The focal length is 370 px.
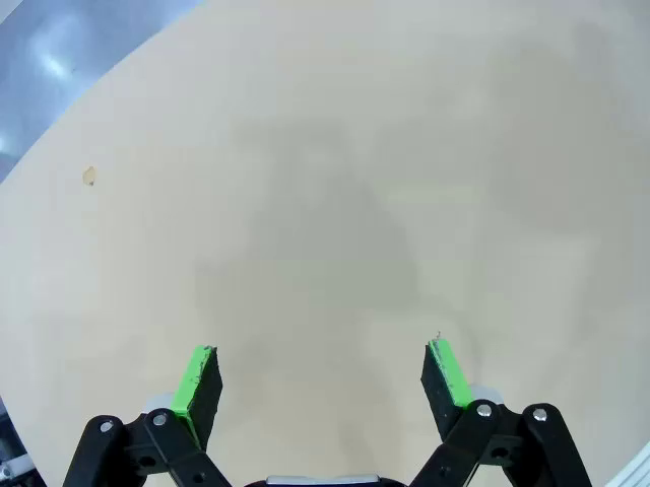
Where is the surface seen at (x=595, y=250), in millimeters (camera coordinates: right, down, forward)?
(214, 1, 234)

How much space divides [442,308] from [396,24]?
236 millimetres

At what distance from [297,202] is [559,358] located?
0.752ft

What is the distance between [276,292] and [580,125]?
284 mm

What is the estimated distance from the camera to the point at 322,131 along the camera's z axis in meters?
0.265

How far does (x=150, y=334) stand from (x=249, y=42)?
0.257 meters

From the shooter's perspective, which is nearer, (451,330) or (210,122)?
(451,330)

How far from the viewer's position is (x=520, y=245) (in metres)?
0.241

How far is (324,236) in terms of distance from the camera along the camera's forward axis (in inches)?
10.07

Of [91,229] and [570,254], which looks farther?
[91,229]

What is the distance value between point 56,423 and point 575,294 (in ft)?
1.546

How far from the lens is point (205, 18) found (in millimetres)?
290

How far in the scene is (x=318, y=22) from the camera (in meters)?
0.277

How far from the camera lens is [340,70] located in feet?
0.884

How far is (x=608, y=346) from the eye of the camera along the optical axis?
8.81 inches

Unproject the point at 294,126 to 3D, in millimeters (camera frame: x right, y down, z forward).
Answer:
(-22, -93, 267)

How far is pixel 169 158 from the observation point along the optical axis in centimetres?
27.5

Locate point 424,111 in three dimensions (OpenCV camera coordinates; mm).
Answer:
(76, -105, 259)

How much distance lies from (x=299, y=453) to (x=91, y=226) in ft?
0.826

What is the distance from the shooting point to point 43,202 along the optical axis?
0.287m
